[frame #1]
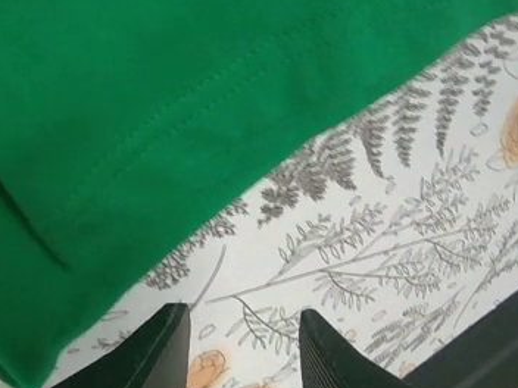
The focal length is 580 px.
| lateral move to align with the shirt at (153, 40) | Left: 19 mm. |
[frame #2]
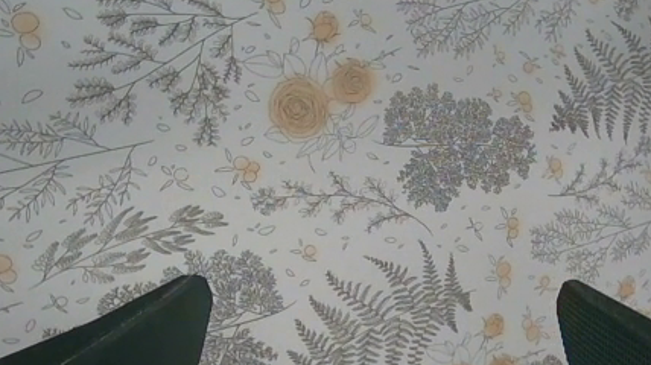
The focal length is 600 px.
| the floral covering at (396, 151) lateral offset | Right: 9 mm. |
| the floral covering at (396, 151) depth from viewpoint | 415 mm. |
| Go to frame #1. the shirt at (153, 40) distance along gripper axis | 37 mm. |
